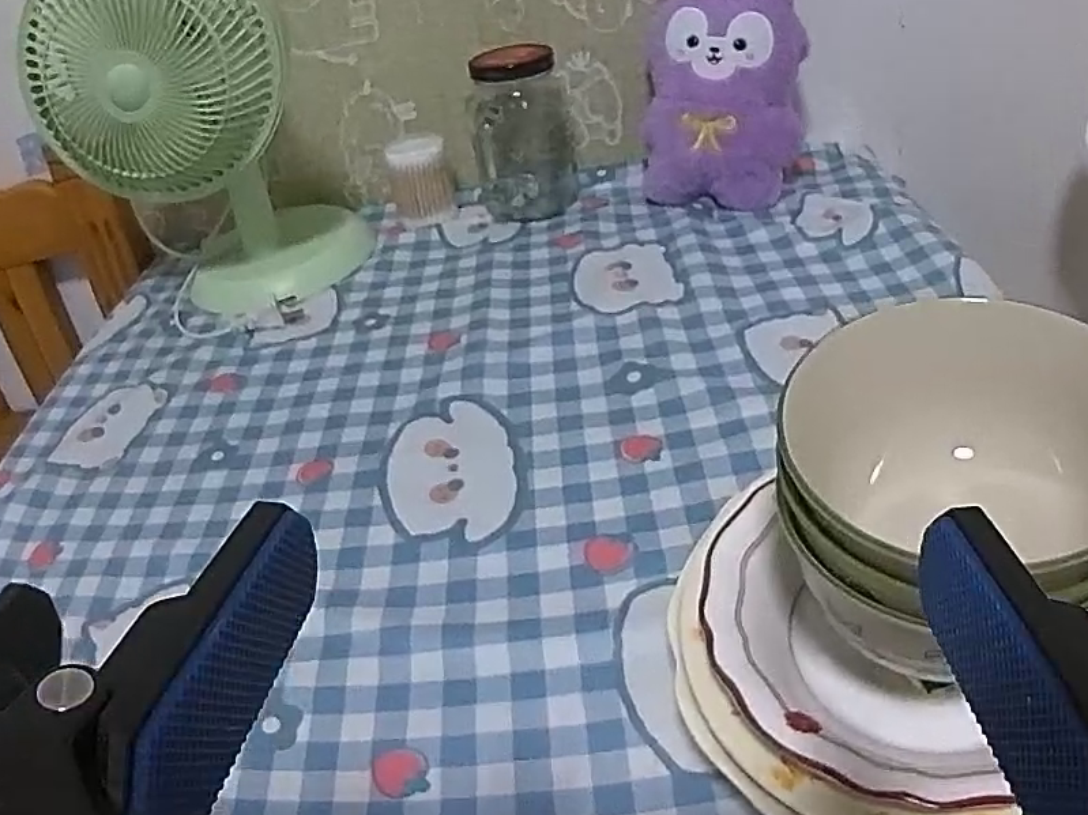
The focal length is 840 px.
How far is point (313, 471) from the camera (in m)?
0.454
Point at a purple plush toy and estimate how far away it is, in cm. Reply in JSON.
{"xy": [725, 49], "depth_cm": 66.6}
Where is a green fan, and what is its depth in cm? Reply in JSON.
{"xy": [149, 42], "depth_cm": 48.3}
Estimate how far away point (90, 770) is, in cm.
6.0
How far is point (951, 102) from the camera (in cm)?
80.4
